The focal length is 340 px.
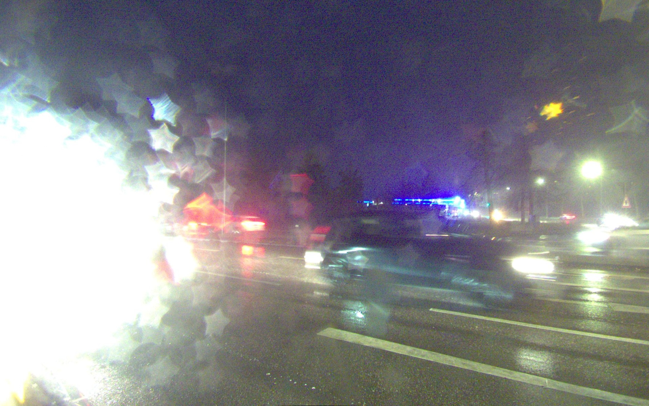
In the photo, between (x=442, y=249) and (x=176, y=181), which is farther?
(x=176, y=181)

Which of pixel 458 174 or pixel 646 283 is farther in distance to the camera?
pixel 458 174

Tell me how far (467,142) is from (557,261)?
24.3m

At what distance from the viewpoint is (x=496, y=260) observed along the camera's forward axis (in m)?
5.07

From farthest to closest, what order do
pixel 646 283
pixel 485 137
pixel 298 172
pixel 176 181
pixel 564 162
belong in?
1. pixel 176 181
2. pixel 298 172
3. pixel 564 162
4. pixel 485 137
5. pixel 646 283

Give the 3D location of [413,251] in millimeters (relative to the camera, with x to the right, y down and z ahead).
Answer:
(1552, 798, 5554)

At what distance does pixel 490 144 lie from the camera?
29.7 meters

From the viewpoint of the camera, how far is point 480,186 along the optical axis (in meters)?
31.6

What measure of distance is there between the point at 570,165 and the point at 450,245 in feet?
116

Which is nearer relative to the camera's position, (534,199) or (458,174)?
(458,174)

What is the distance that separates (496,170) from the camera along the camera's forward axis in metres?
30.8

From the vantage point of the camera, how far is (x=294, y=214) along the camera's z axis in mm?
33841

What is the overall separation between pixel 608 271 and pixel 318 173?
36.0 m

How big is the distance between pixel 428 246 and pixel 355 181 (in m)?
36.9

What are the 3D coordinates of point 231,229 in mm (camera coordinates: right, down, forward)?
(-6262, 1937, 24019)

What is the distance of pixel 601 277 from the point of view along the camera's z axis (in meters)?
7.38

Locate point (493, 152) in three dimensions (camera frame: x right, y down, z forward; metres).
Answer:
(15.22, -4.22, 29.59)

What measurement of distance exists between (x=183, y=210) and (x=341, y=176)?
2251 centimetres

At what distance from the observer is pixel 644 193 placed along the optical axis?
18764 millimetres

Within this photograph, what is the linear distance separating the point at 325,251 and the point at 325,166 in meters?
38.2

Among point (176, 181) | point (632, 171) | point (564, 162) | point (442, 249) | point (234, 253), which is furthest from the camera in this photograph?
point (632, 171)

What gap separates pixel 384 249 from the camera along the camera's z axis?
228 inches

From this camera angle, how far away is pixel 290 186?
155 feet
